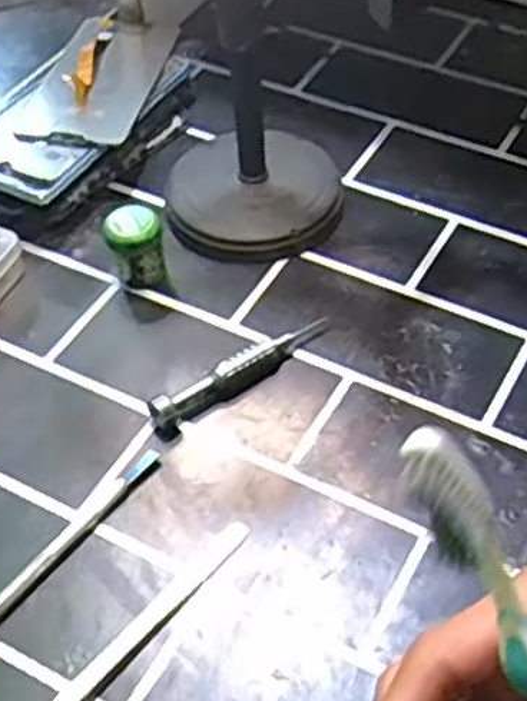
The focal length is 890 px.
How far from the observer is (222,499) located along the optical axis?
428 mm

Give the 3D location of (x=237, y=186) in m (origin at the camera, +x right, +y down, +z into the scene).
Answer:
(-0.015, -0.096, 0.548)

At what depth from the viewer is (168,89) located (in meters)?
0.617

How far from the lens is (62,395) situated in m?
0.478

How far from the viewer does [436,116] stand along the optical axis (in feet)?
2.196

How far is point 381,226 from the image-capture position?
56.0 centimetres

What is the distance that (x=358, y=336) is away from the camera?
19.43 inches

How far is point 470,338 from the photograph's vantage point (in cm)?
49.2

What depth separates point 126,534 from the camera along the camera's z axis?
0.418 meters

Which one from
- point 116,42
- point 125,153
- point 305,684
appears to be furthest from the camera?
point 116,42

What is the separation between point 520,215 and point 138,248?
0.233m

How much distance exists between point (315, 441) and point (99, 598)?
0.131 meters

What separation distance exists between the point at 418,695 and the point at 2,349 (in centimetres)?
33.8

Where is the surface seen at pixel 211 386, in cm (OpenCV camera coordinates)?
(-2.7, 1.9, 46.2)

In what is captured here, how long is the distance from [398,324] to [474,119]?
0.226m

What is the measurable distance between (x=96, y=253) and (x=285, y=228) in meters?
0.113

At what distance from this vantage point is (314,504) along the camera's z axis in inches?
16.71

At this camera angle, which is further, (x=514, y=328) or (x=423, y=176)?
(x=423, y=176)

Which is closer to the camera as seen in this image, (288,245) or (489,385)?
(489,385)

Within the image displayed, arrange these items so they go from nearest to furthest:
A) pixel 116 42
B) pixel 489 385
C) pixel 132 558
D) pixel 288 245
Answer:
pixel 132 558 < pixel 489 385 < pixel 288 245 < pixel 116 42

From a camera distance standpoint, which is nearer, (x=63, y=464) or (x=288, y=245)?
(x=63, y=464)

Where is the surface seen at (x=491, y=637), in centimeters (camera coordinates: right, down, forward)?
(6.2, 7.7, 23.2)

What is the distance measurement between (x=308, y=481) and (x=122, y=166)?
0.867 ft
